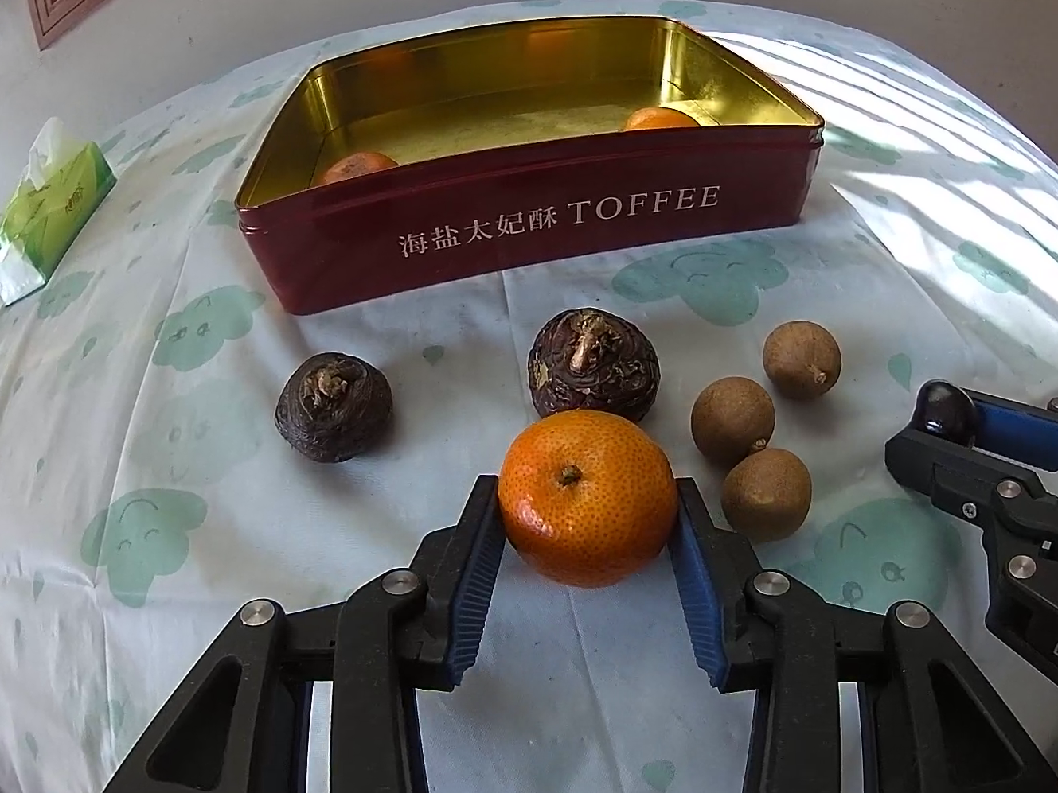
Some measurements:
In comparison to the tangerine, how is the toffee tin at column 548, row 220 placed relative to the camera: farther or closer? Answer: farther
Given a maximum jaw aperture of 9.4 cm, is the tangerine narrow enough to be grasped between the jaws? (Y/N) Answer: Y
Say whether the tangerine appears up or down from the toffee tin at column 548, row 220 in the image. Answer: down
